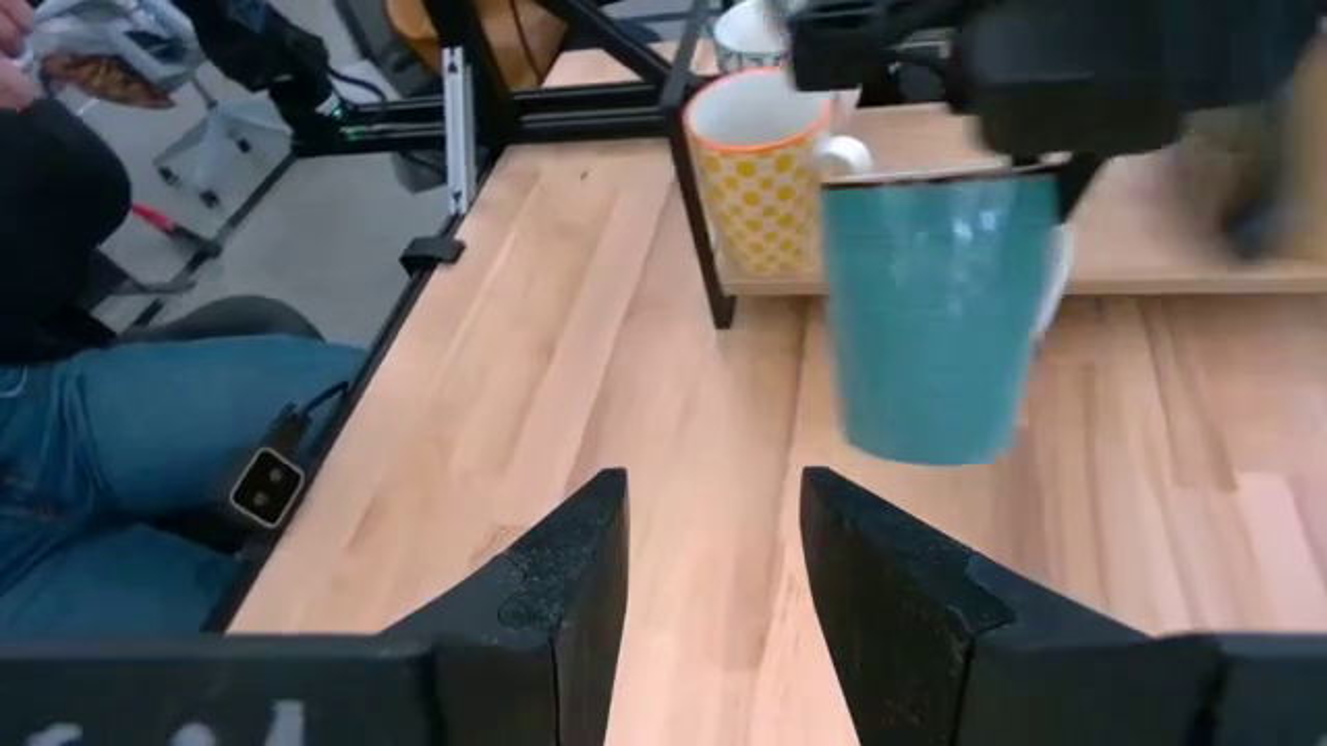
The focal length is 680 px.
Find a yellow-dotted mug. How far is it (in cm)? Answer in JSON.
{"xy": [768, 146], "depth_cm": 35.8}
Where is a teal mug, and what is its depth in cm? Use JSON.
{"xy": [946, 257], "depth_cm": 25.5}
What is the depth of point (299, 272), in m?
2.076
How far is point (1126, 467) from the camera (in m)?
0.369
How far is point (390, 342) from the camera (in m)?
0.560
